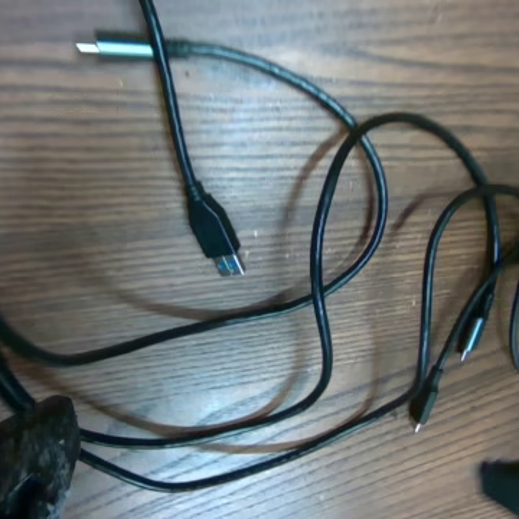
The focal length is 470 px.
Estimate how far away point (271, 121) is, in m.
0.218
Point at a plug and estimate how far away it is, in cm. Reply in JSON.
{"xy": [211, 224], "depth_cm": 21.1}
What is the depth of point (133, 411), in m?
0.229
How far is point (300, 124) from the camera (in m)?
0.222
